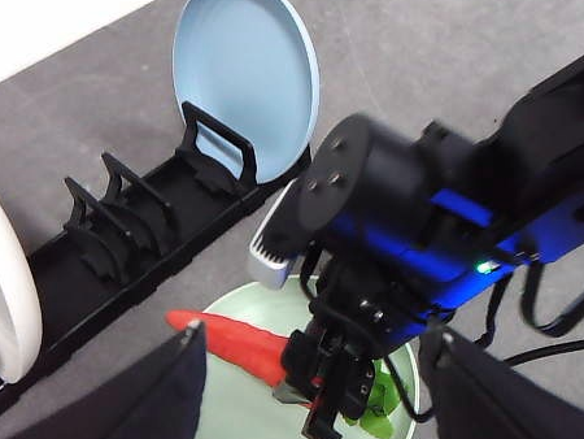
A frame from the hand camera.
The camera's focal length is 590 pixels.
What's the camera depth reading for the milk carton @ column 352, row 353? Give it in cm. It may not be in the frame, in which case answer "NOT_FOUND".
NOT_FOUND
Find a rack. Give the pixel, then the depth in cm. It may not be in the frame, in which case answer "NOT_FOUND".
column 113, row 260, 55.7 cm
